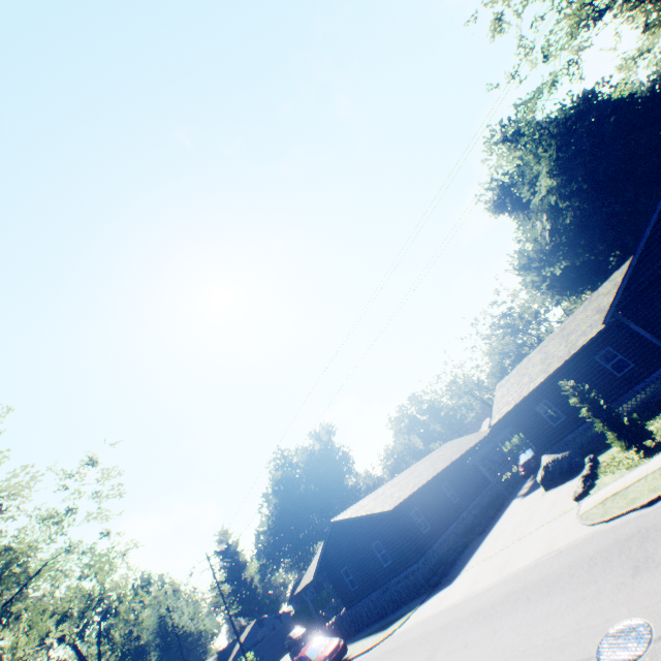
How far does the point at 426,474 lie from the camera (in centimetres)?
2855

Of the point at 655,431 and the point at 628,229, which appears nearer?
the point at 655,431

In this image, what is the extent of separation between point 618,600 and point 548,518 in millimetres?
8845

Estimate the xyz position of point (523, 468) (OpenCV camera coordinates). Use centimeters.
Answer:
(1516, 1085, 2602)

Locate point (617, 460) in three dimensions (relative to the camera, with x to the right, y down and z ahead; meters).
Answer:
(12.80, 5.79, 14.77)

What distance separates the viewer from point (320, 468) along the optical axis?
79.9 meters

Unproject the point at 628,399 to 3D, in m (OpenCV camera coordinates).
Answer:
(17.85, 4.11, 19.80)

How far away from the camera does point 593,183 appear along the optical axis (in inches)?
1294

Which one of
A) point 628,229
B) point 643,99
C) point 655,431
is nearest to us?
point 655,431

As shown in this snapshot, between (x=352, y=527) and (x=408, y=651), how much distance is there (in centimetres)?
1339

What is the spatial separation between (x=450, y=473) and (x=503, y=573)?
18253mm

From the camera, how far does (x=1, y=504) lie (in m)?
19.8

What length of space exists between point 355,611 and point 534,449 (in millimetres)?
18237

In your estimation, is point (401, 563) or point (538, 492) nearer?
point (538, 492)

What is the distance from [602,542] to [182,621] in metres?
92.5

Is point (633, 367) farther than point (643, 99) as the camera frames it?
No

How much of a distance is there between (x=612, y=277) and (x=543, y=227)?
52.8 feet

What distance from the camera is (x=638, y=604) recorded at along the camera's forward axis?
21.0 feet

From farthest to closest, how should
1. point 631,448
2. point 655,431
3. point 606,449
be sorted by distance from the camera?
point 606,449 > point 655,431 > point 631,448

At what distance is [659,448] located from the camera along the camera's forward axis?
1224cm

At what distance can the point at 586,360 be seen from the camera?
2102 cm

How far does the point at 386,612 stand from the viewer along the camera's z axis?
68.1ft

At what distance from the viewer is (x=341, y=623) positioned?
936 inches
